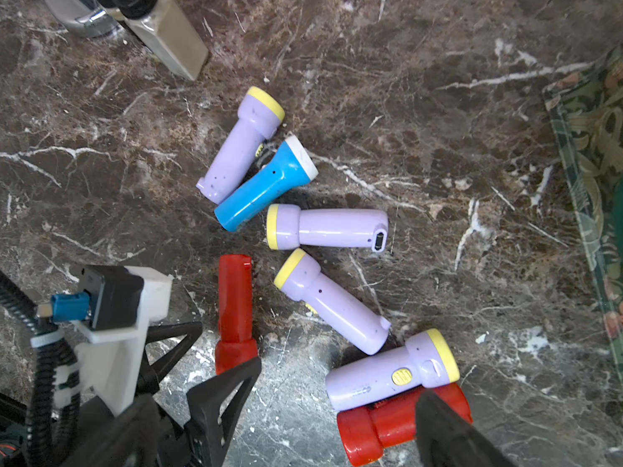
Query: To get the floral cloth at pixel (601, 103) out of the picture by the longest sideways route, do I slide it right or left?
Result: left
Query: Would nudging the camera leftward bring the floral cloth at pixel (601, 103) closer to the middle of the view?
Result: no
